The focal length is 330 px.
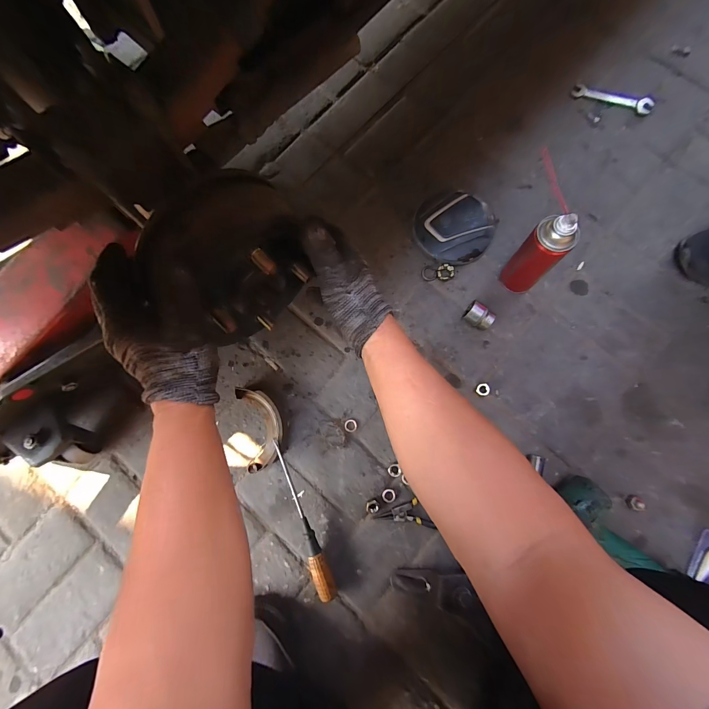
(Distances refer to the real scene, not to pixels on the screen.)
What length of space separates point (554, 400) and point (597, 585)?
1.366 ft

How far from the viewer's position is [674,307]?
58.9 cm

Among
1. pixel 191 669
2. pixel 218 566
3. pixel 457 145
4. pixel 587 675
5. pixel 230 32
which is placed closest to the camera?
pixel 587 675

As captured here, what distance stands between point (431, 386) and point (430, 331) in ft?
1.046

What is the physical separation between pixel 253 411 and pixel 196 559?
0.350 meters

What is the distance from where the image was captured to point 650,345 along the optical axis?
1.865ft

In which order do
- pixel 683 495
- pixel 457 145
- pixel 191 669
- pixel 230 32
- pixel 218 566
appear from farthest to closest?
pixel 457 145
pixel 683 495
pixel 230 32
pixel 218 566
pixel 191 669

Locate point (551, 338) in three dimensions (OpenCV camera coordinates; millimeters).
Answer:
(347, -28, 574)

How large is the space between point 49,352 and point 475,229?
695mm

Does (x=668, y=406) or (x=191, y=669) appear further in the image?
(x=668, y=406)

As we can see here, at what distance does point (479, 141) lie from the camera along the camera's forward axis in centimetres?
64.4

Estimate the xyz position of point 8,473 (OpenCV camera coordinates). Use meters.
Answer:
(-0.590, 0.203, 0.554)

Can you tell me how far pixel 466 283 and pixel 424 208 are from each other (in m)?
0.161

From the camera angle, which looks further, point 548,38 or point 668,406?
point 548,38

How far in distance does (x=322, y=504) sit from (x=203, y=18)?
0.604 metres

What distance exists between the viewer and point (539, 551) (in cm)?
21.6

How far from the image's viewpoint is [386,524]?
1.734 ft

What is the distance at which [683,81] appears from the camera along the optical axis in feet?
2.190

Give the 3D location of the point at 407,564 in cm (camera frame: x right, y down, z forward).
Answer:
(8.4, 33.3, 51.6)

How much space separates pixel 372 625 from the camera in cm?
50.5

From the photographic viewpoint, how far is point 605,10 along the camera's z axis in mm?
702

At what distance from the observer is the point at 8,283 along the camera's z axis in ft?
1.475

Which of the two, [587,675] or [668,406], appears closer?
[587,675]
